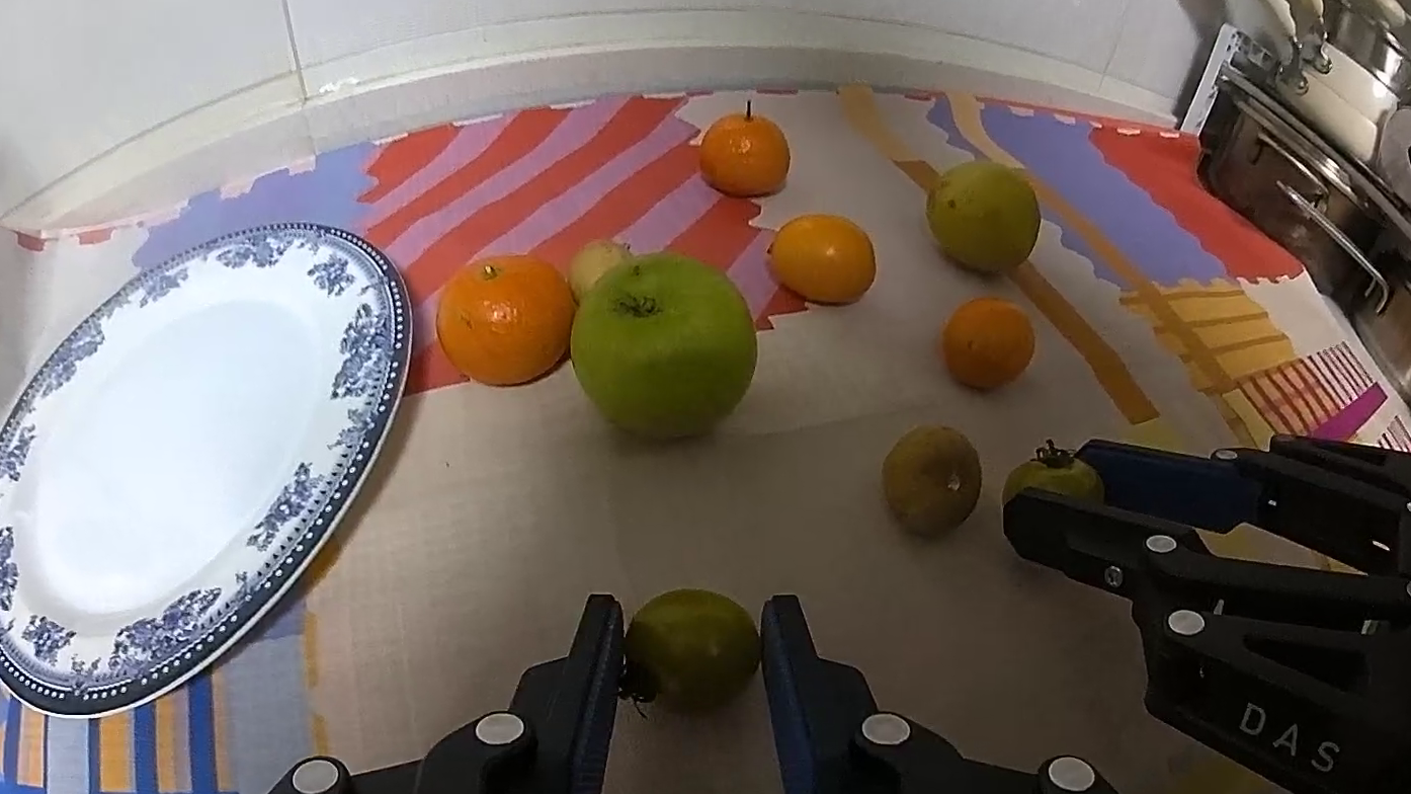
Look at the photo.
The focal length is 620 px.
Measured against the blue-rimmed white plate seen at (x=189, y=446), the green apple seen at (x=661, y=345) falls to the right in the image.
Vertical direction in the photo, the yellow-green fruit seen at (x=982, y=204) to the green apple: down.
The yellow-green fruit seen at (x=982, y=204) sits, compared with the blue-rimmed white plate seen at (x=189, y=446), to the right in the photo.
Camera depth of the green apple relative to the yellow-green fruit seen at (x=982, y=204): closer.
the on-screen vertical direction for getting the blue-rimmed white plate seen at (x=189, y=446) to the yellow-green fruit seen at (x=982, y=204) is up
